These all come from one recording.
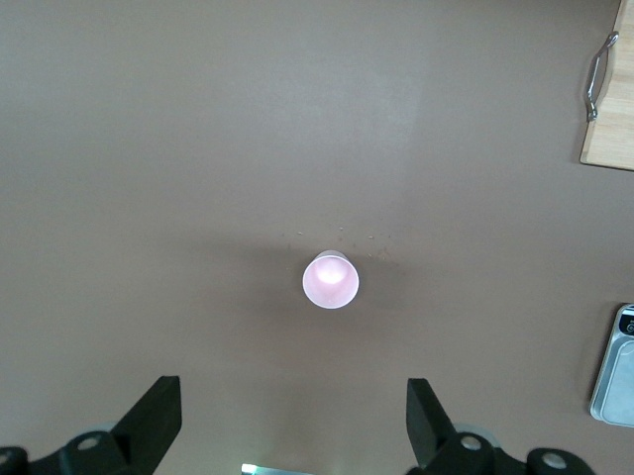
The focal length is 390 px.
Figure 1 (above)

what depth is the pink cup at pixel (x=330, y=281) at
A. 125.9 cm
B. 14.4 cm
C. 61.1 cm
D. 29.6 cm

C. 61.1 cm

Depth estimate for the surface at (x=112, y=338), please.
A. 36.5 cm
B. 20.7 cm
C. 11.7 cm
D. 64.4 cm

D. 64.4 cm

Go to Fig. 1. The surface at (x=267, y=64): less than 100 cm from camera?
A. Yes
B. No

A. Yes

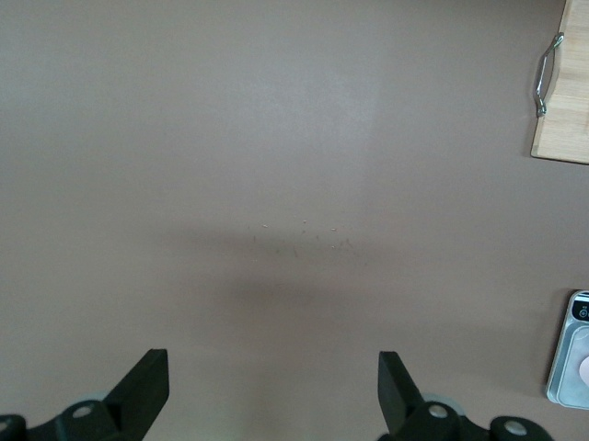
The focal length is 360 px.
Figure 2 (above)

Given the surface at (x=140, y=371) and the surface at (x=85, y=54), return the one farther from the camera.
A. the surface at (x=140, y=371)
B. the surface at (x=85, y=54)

B. the surface at (x=85, y=54)

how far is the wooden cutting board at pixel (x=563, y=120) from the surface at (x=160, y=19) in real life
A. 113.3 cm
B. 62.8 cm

B. 62.8 cm

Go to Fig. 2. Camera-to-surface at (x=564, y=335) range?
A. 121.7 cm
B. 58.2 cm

B. 58.2 cm

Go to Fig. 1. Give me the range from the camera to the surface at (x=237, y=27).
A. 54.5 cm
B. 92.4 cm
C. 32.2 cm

A. 54.5 cm

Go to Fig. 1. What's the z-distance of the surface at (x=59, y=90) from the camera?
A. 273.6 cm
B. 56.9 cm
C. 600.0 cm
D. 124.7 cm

B. 56.9 cm

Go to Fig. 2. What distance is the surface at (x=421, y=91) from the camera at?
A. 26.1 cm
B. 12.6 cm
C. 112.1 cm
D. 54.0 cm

D. 54.0 cm

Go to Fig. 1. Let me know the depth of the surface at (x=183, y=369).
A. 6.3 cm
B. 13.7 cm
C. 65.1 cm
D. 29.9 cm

C. 65.1 cm

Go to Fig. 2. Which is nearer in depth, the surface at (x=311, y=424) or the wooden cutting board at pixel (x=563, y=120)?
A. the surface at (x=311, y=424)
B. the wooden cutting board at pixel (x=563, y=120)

B. the wooden cutting board at pixel (x=563, y=120)

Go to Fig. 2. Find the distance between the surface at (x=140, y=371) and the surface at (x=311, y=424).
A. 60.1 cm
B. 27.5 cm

A. 60.1 cm

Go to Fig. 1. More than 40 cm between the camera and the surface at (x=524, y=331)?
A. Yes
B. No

A. Yes

